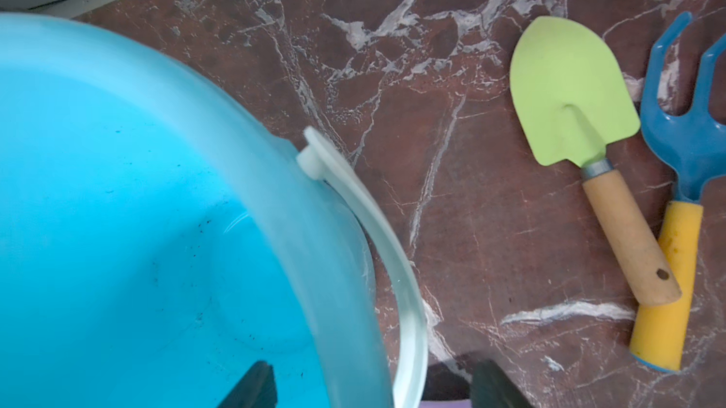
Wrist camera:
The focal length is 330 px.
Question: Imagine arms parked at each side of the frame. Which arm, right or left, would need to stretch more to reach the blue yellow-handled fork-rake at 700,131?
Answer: Left.

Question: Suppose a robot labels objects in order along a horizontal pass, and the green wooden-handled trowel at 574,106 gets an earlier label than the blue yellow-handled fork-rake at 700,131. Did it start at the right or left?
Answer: Left.

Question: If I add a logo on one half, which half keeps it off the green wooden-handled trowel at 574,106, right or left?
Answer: Left.

